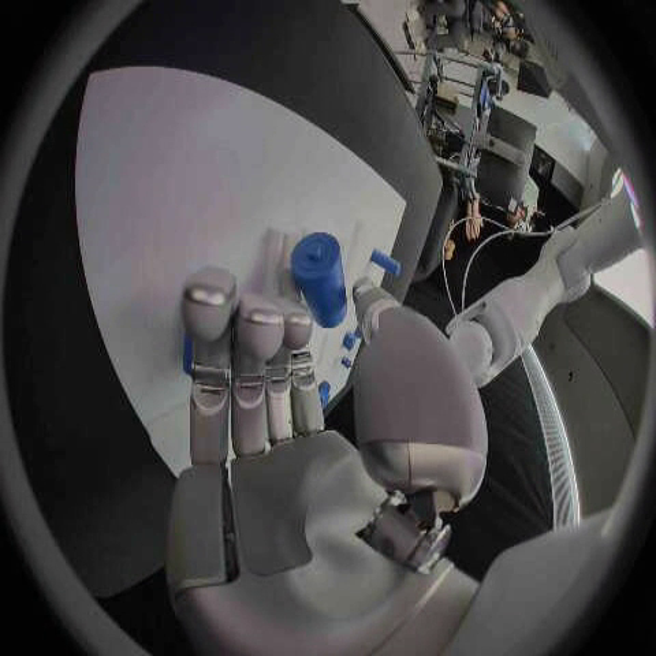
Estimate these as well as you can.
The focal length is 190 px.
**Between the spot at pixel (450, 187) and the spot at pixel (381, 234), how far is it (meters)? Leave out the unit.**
1.230

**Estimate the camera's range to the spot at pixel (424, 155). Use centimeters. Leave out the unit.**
25.8

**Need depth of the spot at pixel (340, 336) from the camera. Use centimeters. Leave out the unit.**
29.3

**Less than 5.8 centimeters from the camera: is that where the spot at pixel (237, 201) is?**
no

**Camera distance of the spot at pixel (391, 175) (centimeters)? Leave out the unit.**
20.8

